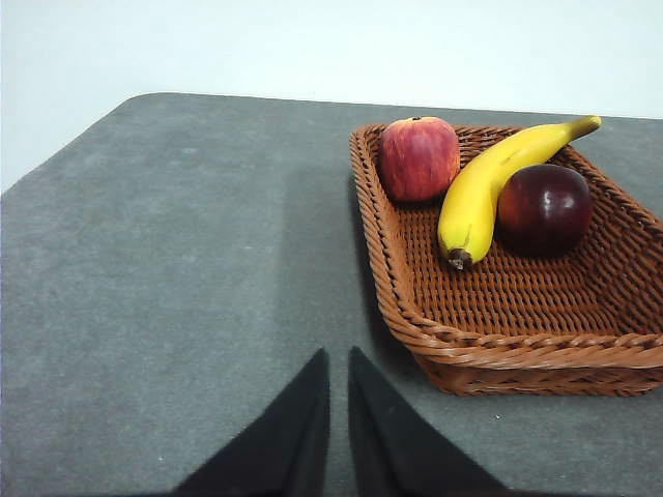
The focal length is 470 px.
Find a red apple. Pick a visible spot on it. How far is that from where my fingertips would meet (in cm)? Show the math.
Where the fingertips would meet: pixel (343, 361), depth ≈ 12.3 cm
Red apple: pixel (420, 150), depth ≈ 36.4 cm
Forward = object depth - fingertip depth = 36.4 - 12.3 = 24.1 cm
Right of the fingertips ≈ 6.1 cm
Down from the fingertips ≈ -10.6 cm
Total distance = √(forward² + right² + down²) = √(24.1² + 6.1² + (-10.6)²) = 27.0 cm
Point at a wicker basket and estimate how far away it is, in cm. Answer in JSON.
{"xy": [512, 325], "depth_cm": 28.8}
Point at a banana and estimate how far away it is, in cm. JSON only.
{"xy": [466, 225], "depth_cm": 31.8}
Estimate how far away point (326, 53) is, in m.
0.654
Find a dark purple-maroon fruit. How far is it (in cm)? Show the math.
Position in the image: (544, 204)
Opposite edges: (544, 164), (544, 256)
Size in pixels = 256 - 164 = 92 px
Physical size ≈ 6.5 cm
Depth = focal length · physical size / size in pixels = 470 · 6.5 / 92 = 33.2 cm
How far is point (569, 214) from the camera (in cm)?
31.9
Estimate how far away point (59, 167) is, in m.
0.464
